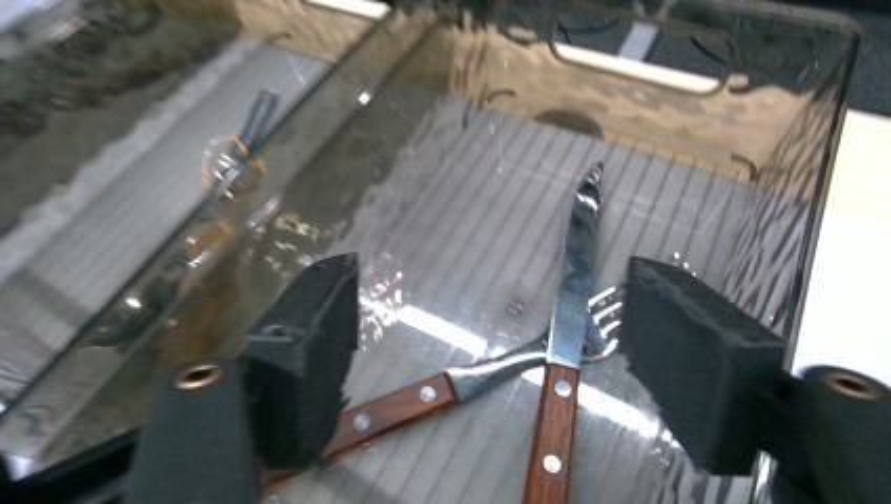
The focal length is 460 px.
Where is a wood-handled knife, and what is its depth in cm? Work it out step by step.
Position in the image: (555, 425)
Edge pixels: (549, 331), (582, 336)
Size in pixels = √((582 - 549)² + (336 - 331)²) = 33 px
Physical size ≈ 1.3 cm
Distance from the camera = focal length × physical size / size in pixels = 460 × 1.3 / 33 = 18.1 cm
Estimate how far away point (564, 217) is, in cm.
22.4
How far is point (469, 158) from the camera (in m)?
0.25
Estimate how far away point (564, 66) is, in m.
0.24
